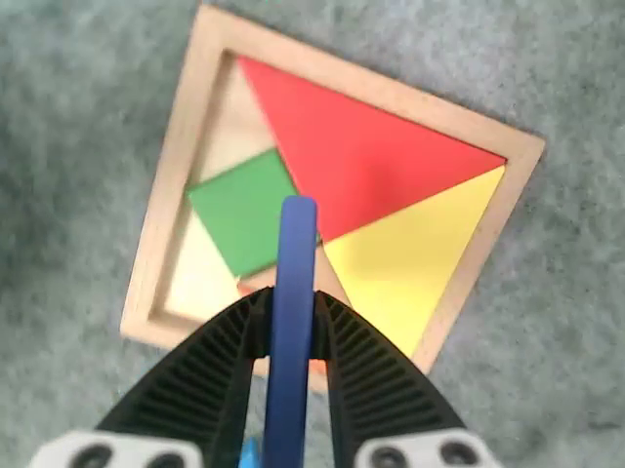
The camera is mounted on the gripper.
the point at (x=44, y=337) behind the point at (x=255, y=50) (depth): 3.7 centimetres
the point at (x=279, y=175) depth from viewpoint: 15.6 centimetres
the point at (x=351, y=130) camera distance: 14.6 centimetres
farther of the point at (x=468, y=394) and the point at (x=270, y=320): the point at (x=468, y=394)
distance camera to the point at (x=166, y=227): 16.1 centimetres
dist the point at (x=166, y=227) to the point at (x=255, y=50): 6.9 centimetres
